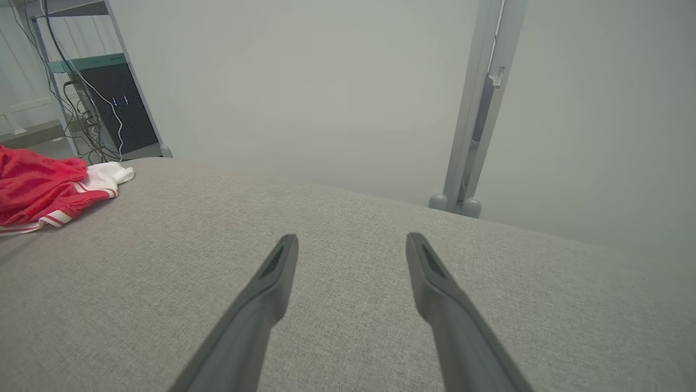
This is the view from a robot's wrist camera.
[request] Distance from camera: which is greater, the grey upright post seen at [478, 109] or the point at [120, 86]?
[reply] The point at [120, 86] is more distant.
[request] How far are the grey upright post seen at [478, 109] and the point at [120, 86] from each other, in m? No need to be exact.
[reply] That's roughly 1.94 m.
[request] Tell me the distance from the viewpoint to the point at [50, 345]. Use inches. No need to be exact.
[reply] It's roughly 7 in from the lens.
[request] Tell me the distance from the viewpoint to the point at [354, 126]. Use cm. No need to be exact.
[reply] 62 cm.
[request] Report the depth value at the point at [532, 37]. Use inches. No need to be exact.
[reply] I'd say 17 in.
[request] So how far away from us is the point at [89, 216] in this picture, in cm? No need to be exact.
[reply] About 33 cm.
